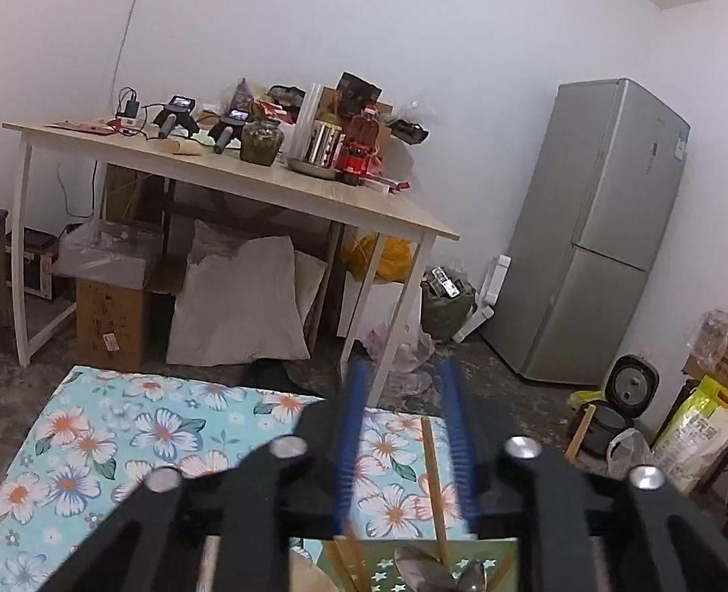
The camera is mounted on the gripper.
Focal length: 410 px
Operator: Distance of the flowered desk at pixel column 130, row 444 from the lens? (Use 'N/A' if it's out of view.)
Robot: 0.345 m.
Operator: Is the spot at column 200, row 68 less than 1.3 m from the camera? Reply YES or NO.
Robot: NO.
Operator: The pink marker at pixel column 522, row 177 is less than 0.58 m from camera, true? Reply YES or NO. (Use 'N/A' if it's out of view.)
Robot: N/A
